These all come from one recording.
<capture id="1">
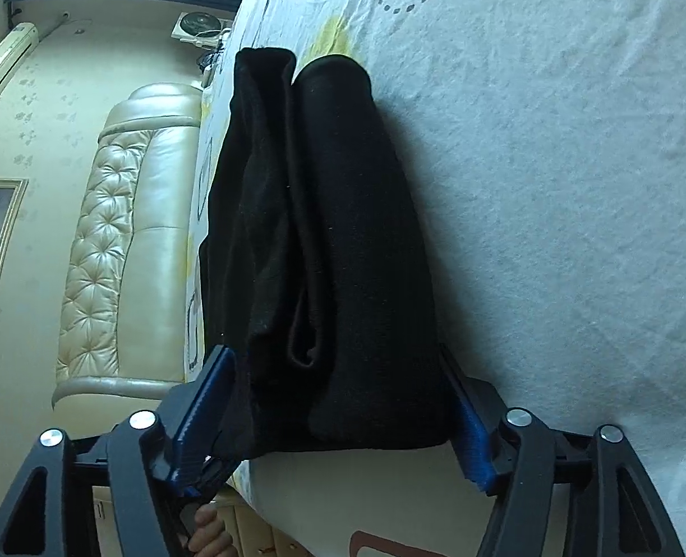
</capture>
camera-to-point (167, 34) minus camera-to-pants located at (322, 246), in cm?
193.9 cm
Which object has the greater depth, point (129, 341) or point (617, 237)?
point (129, 341)
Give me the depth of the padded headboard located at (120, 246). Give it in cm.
118.9 cm
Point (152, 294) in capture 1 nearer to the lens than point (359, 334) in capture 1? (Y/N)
N
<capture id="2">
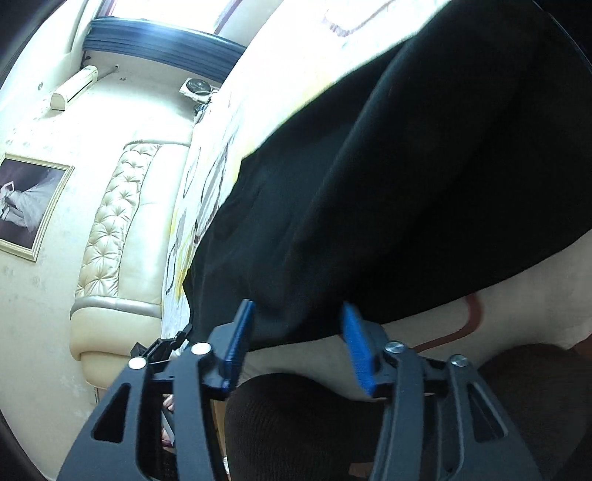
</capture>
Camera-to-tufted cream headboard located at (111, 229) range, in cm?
100.4 cm
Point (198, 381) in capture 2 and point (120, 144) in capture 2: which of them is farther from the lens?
point (120, 144) in capture 2
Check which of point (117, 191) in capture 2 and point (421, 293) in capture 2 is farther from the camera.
point (117, 191) in capture 2
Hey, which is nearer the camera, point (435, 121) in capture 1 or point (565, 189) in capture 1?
point (565, 189) in capture 1
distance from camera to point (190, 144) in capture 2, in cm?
153.8 cm
